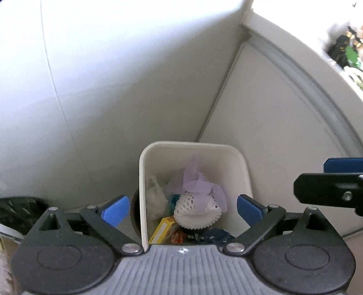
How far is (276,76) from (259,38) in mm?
70

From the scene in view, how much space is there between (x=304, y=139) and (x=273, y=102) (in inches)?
3.07

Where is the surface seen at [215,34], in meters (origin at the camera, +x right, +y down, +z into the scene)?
(0.058, -0.194, 0.251)

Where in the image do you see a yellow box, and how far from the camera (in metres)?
(160,230), 0.326 metres

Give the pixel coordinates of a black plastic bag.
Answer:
(14,210)

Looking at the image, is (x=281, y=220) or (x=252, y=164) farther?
(x=252, y=164)

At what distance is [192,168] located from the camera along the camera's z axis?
361 millimetres

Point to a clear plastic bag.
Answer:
(155,198)

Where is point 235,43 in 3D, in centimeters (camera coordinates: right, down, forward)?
(9.8, -19.3, 27.2)

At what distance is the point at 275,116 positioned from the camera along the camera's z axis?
24.7cm

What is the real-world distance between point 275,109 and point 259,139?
6.8 centimetres

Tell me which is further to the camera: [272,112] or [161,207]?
[161,207]

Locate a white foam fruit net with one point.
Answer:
(196, 213)

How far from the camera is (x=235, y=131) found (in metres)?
0.347

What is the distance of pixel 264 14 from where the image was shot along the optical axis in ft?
0.677

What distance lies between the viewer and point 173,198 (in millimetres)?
381

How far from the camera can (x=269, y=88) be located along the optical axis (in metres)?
0.247

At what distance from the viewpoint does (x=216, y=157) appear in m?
0.356

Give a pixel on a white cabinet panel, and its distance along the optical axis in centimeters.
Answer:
(291, 117), 21.9 centimeters

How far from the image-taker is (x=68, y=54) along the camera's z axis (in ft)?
0.672

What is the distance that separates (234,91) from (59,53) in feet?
1.069

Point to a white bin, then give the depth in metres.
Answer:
[191, 146], 0.332 metres
